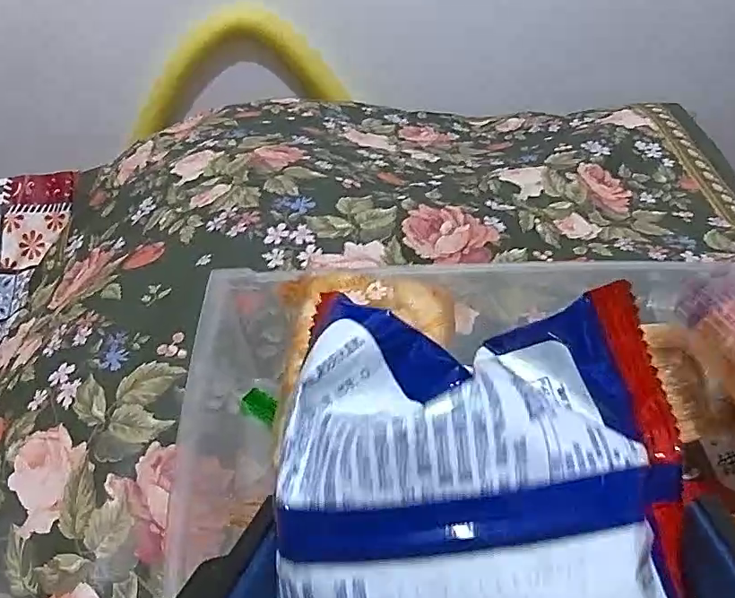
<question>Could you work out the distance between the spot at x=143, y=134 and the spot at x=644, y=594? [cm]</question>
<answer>Roughly 138.0 cm in a straight line.</answer>
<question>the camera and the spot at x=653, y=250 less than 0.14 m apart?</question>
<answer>No</answer>
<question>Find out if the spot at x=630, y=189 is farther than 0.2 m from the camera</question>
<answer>Yes</answer>
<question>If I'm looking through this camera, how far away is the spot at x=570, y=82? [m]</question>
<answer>Depth: 1.318 m.</answer>
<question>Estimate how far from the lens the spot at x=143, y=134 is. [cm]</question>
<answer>The camera is 123.0 cm from the spot at x=143, y=134.</answer>
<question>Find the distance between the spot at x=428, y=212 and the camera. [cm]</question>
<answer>Close to 33.5 cm.</answer>
